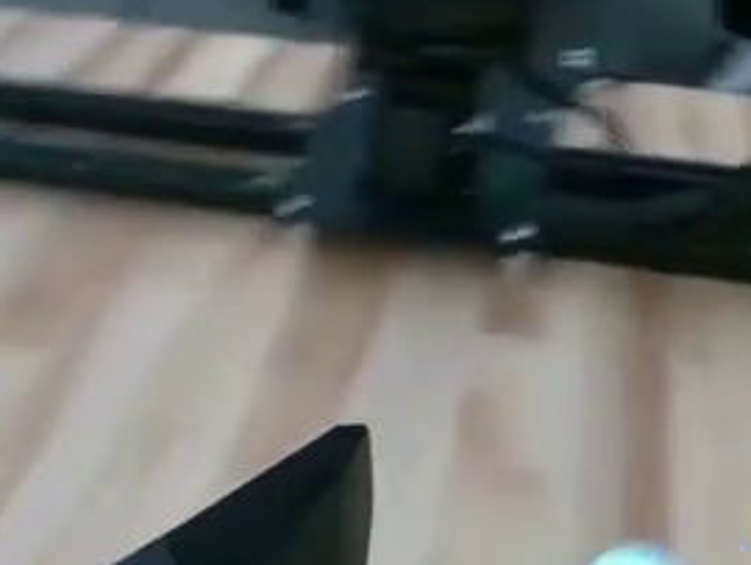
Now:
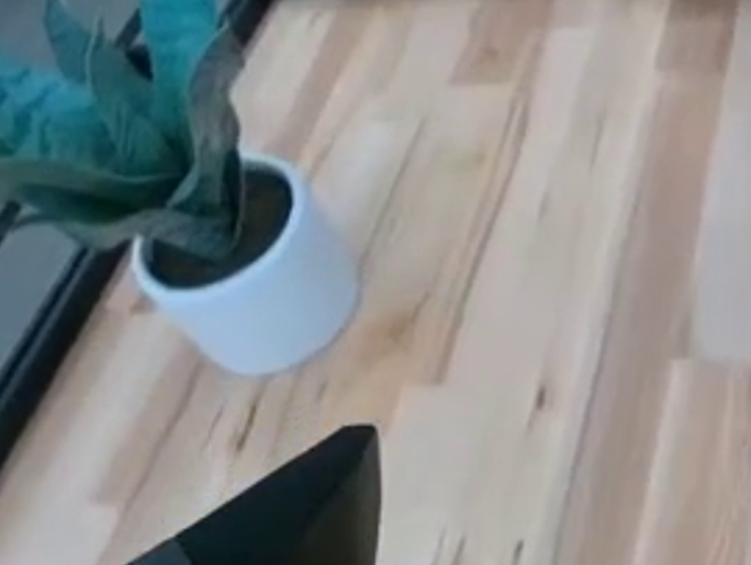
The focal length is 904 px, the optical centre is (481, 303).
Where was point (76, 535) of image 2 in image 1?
out of view
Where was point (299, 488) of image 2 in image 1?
on the gripper
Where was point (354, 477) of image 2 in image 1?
on the gripper
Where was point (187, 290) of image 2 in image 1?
out of view
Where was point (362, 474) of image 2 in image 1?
on the gripper
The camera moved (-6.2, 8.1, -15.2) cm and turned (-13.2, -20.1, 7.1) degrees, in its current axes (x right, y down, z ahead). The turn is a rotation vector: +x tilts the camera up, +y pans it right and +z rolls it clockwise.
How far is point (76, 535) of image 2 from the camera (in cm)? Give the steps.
Same point in image 1: out of view, so can't triangulate
Depth ≈ 46.1 cm
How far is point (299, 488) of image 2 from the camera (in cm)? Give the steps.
Same point in image 1: it moves with the camera, so can't triangulate
Depth ≈ 8.6 cm
